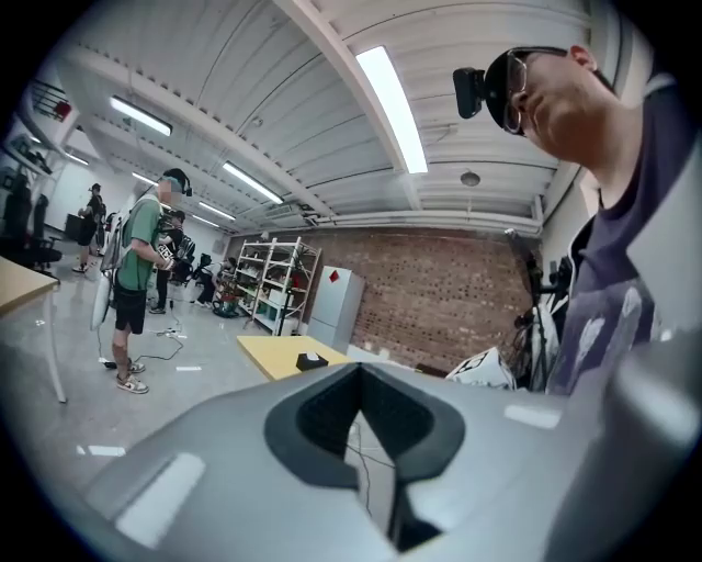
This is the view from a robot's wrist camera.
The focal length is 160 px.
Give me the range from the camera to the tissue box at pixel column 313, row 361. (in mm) 734mm.
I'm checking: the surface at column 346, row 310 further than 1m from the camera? Yes.
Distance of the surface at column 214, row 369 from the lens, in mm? 1347mm.
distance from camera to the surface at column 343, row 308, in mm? 2328mm.
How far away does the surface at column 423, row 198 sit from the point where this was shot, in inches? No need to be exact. 90in.
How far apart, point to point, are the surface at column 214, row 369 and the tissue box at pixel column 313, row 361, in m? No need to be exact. 1.58m.
